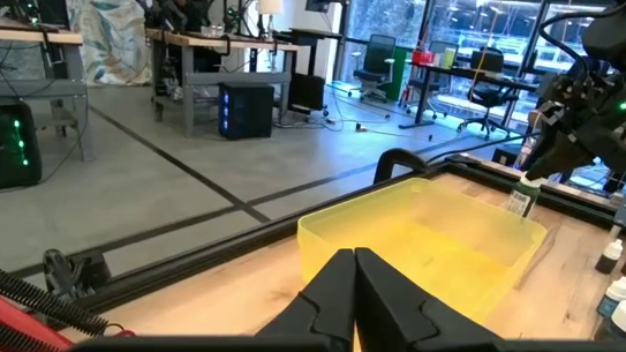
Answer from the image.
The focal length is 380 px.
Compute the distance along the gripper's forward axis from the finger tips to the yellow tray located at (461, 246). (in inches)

14.4 in in the pointing direction.

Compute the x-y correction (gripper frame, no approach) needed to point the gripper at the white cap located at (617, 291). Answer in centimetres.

The alignment correction needed for the white cap located at (617, 291) in the gripper frame is 31.0 cm right and 17.3 cm down.

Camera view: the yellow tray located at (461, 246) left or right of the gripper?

Hmm, right.

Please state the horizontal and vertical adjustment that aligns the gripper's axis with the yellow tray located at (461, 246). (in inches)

Move the gripper 7.1 in right and 7.0 in down.

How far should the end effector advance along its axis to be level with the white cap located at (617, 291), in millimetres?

I'd say 249 mm.

